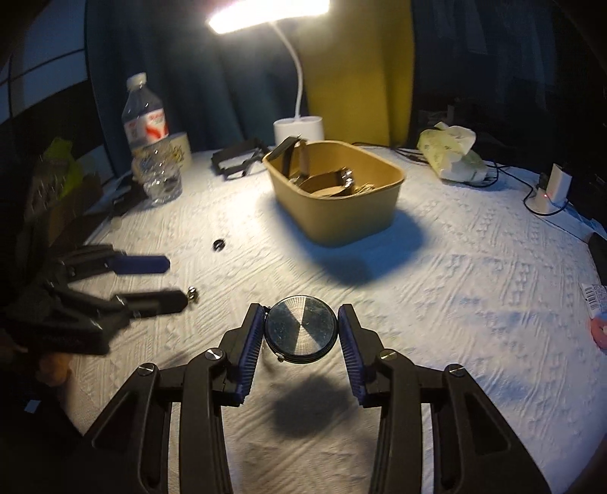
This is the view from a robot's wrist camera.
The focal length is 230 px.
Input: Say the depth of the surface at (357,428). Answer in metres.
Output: 0.100 metres.
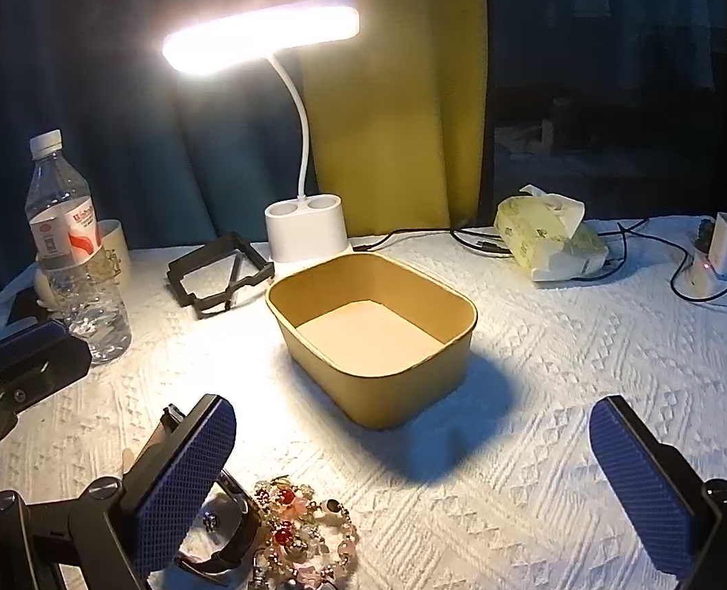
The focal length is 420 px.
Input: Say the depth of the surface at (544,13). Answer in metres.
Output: 0.410 metres.
